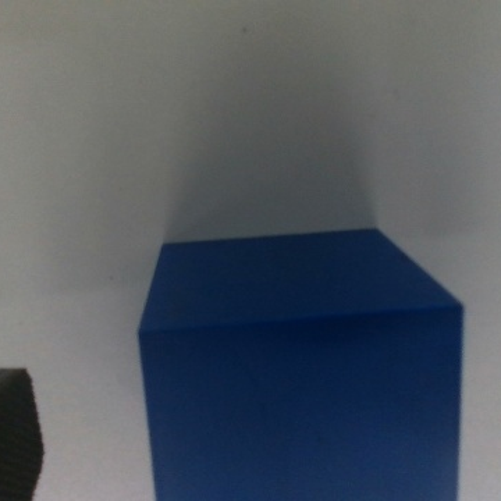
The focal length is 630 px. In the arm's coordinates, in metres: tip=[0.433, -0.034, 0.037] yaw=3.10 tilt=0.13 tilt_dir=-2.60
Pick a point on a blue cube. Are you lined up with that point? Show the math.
Blue cube: at (298, 365)
Going straight down, the gripper lands at: (273, 415)
Offset right in the image ≈ 0.004 m
Offset up in the image ≈ 0.013 m
Image right, in the arm's axes = (cos(yaw), sin(yaw)) = (cos(3.10), sin(3.10)) = (-0.999, 0.042)
Image up, in the arm's axes = (-sin(yaw), cos(yaw)) = (-0.042, -0.999)
Move = offset right × image right + offset up × image up = 0.004 × (-0.999, 0.042) + 0.013 × (-0.042, -0.999) = (-0.005, -0.013) m
Goal = tip + move = (0.433, -0.034) + (-0.005, -0.013) = (0.428, -0.047) m
Distance to move = √((-0.005)² + (-0.013)²) = 0.014 m
Lined up (within 0.02 m)? 0.014 < 0.02, so yes
